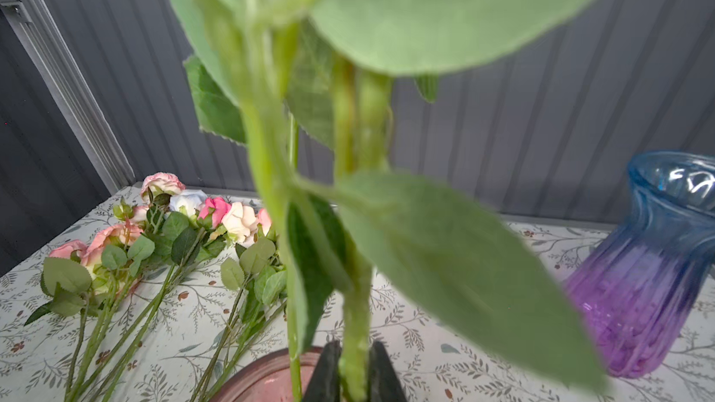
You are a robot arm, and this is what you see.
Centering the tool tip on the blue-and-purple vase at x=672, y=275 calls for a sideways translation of 28.7 centimetres to the right.
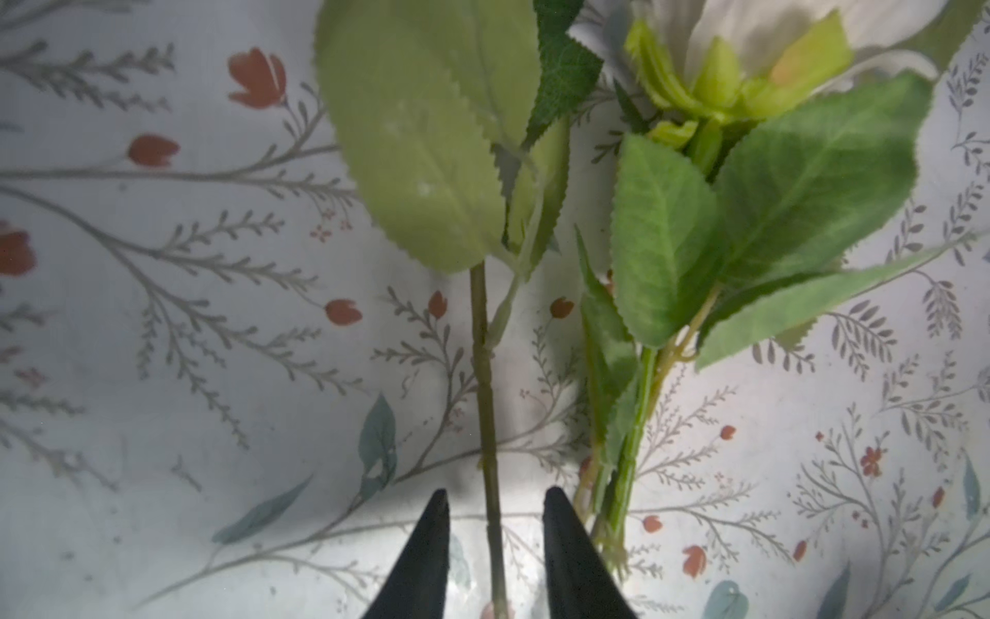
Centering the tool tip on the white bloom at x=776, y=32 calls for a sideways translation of 6.4 centimetres to the right.
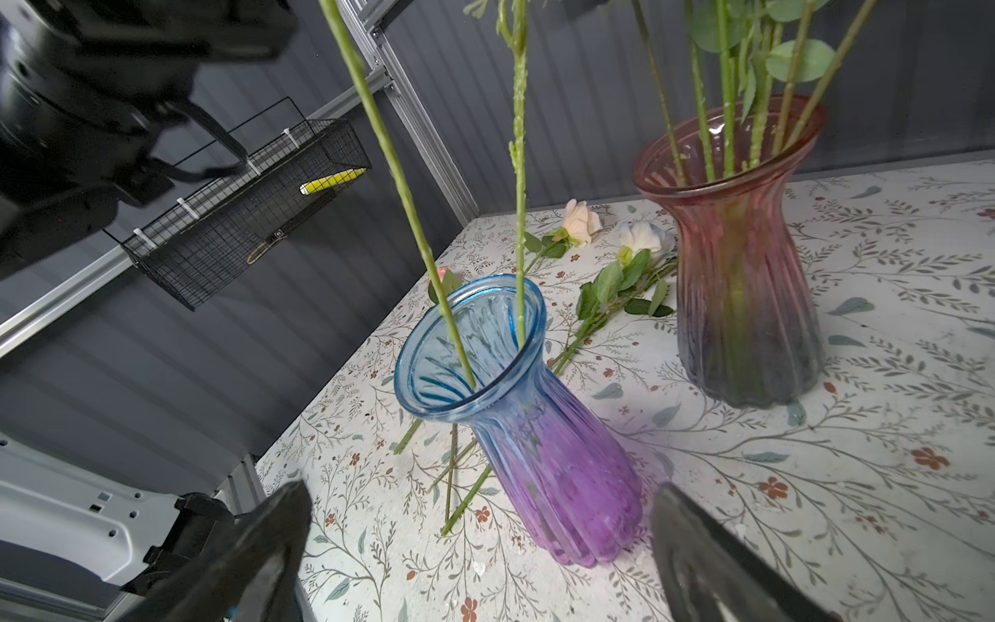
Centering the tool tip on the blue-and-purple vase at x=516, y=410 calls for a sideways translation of 2.3 centimetres to the right.
